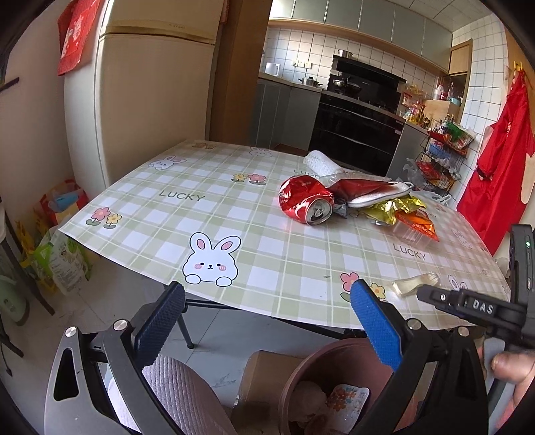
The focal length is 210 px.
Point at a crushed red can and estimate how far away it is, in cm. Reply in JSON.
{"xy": [306, 203], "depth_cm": 33.0}
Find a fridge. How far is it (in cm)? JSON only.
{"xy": [150, 94], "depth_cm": 45.0}
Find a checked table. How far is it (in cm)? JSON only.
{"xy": [207, 214], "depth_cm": 33.9}
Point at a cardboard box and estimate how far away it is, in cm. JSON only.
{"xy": [268, 375], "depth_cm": 42.5}
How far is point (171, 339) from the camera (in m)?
0.566
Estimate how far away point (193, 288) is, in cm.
22.3
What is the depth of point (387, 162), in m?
1.863
